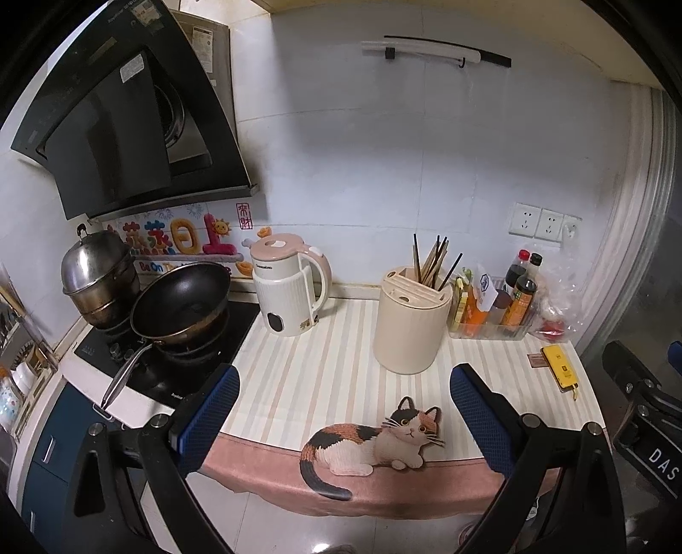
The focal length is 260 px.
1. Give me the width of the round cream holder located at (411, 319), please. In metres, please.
About 0.143 metres across.
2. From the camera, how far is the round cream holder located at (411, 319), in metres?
0.461 metres or so.
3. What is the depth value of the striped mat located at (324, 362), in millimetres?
I'd estimate 596 millimetres.
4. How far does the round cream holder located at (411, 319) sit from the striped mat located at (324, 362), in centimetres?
Just about 24.7 centimetres.
